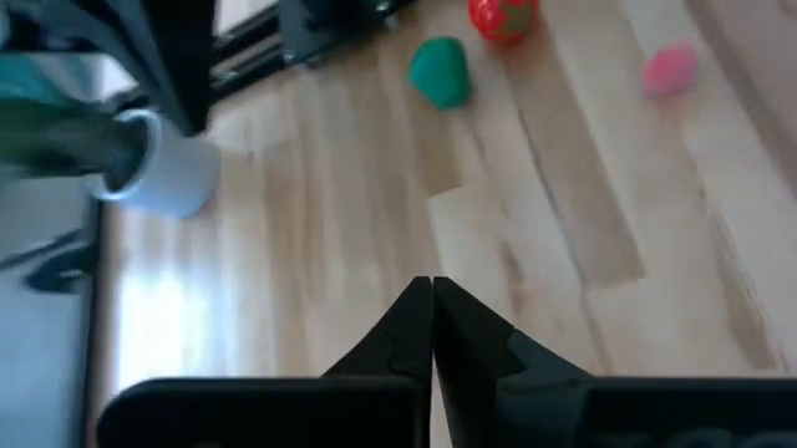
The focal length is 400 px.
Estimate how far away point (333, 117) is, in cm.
39.8
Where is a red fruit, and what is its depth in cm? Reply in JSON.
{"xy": [513, 20], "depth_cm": 31.4}
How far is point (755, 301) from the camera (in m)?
0.232
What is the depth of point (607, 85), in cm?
29.7
